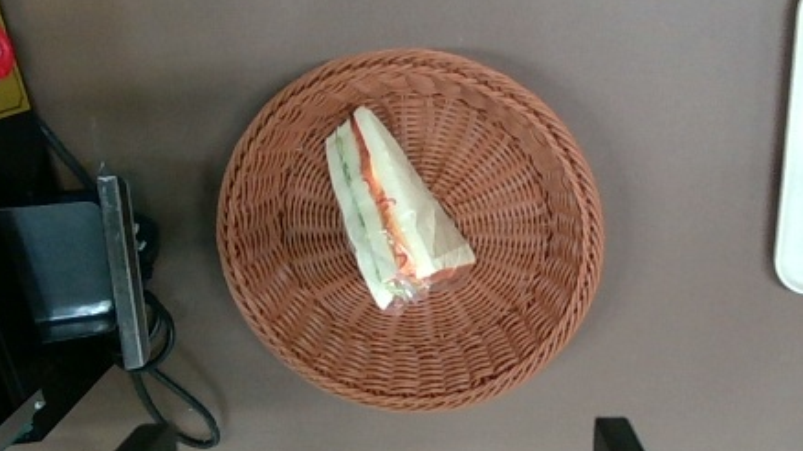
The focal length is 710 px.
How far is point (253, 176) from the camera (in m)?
0.54
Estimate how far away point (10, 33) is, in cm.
54.9
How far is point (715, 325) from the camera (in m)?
0.62
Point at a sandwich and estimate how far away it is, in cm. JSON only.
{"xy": [385, 211], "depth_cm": 48.8}
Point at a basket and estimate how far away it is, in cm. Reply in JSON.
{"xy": [512, 292], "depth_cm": 59.6}
